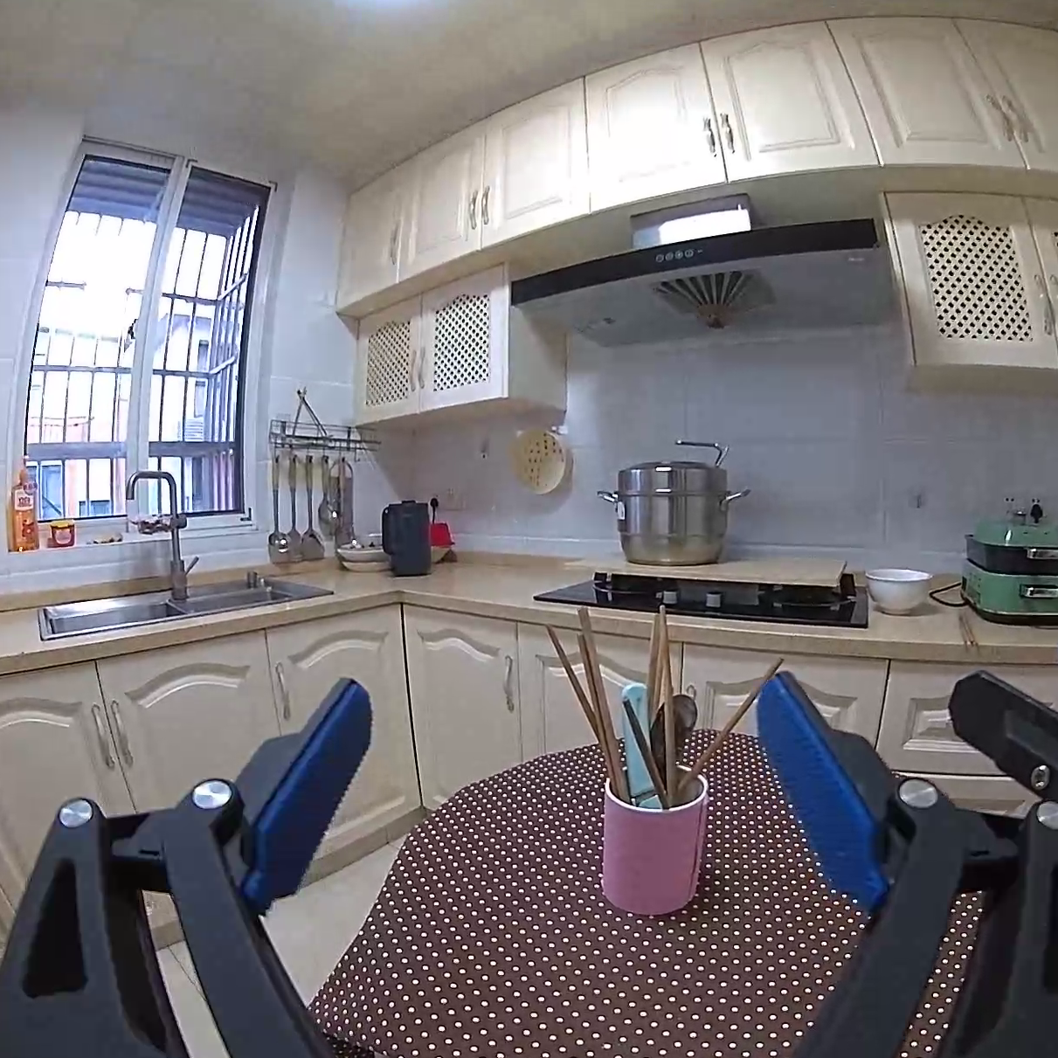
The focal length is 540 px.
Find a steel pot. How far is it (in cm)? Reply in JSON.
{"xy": [671, 507], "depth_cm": 124.4}
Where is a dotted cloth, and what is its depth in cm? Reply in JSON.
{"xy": [492, 964], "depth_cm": 29.8}
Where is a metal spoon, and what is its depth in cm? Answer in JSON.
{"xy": [278, 546], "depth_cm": 164.7}
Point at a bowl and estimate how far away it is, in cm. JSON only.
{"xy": [899, 589], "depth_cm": 93.6}
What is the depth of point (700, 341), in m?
1.524
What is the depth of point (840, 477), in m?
1.337
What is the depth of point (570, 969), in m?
0.294
